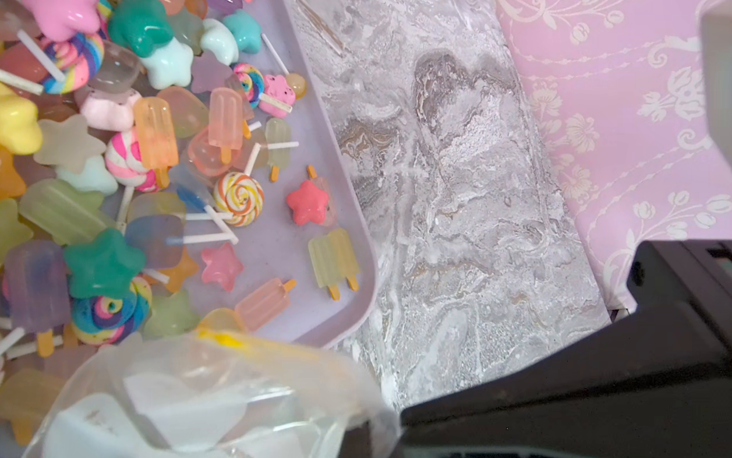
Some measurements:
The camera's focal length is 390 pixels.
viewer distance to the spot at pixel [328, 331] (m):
0.219
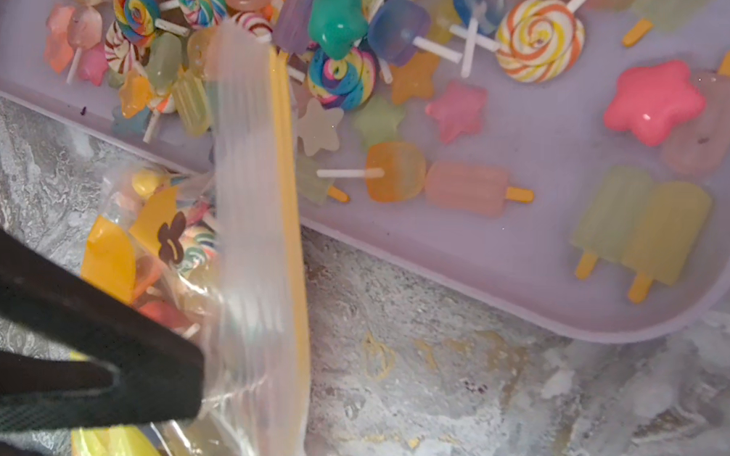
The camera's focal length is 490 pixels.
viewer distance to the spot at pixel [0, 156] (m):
0.271
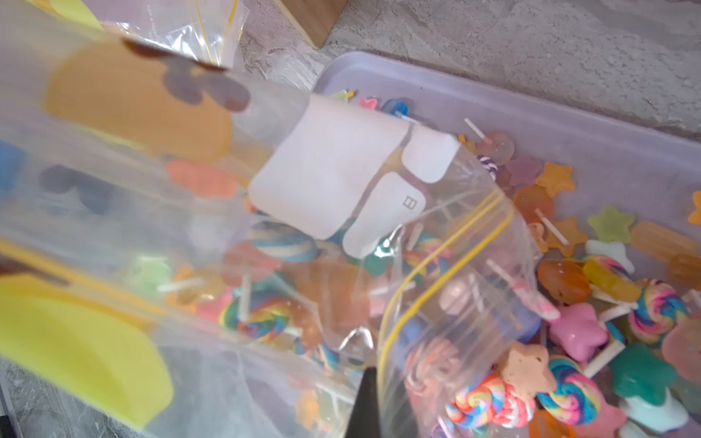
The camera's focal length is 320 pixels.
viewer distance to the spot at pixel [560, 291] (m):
0.147
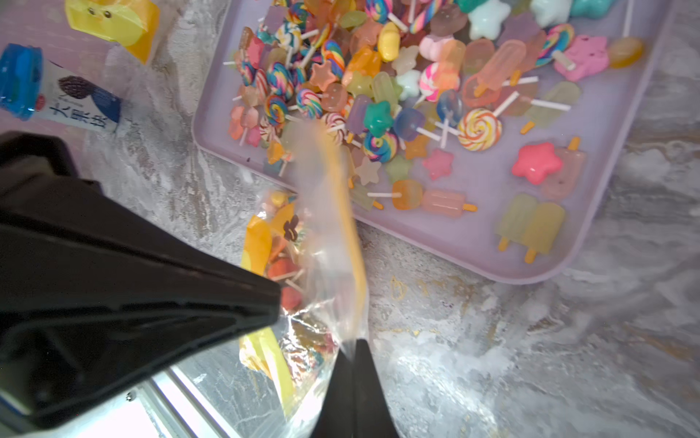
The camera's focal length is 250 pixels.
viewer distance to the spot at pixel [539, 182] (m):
0.145
